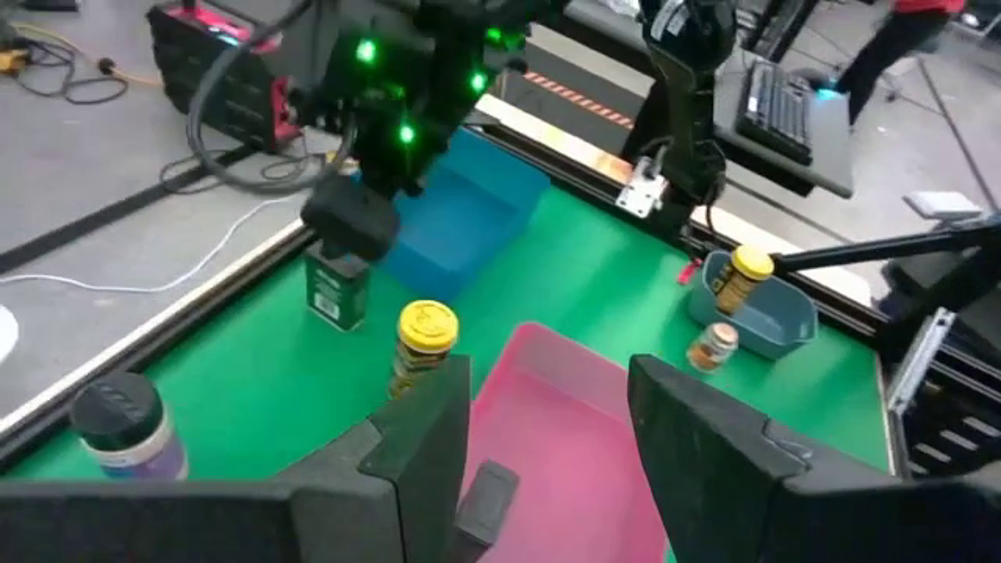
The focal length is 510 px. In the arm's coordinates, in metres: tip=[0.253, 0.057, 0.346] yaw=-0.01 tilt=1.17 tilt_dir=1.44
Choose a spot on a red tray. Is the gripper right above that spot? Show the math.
Red tray: at (571, 415)
Going straight down, the gripper lands: below the picture
Offset right in the picture ≈ 0.157 m
Offset up in the picture ≈ 0.220 m
Picture right, in the arm's axes = (cos(yaw), sin(yaw)) = (cos(-0.01), sin(-0.01)) = (1.000, -0.010)
Picture up, in the arm's axes = (-sin(yaw), cos(yaw)) = (0.010, 1.000)
Move = offset right × picture right + offset up × picture up = 0.157 × (1.000, -0.010) + 0.220 × (0.010, 1.000) = (0.159, 0.218) m
Goal = tip + move = (0.253, 0.057) + (0.159, 0.218) = (0.412, 0.275) m
Distance to move = √(0.159² + 0.218²) = 0.270 m
Lined up (within 0.02 m)? 0.270 ≥ 0.02, so no
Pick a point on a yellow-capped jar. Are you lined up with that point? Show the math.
Yellow-capped jar: at (423, 344)
Going straight down, the gripper lands: below the picture
Offset right in the picture ≈ -0.012 m
Offset up in the picture ≈ 0.198 m
Picture right, in the arm's axes = (cos(yaw), sin(yaw)) = (cos(-0.01), sin(-0.01)) = (1.000, -0.010)
Picture up, in the arm's axes = (-sin(yaw), cos(yaw)) = (0.010, 1.000)
Move = offset right × picture right + offset up × picture up = -0.012 × (1.000, -0.010) + 0.198 × (0.010, 1.000) = (-0.010, 0.198) m
Goal = tip + move = (0.253, 0.057) + (-0.010, 0.198) = (0.243, 0.255) m
Distance to move = √((-0.010)² + 0.198²) = 0.198 m
Lined up (within 0.02 m)? 0.198 ≥ 0.02, so no
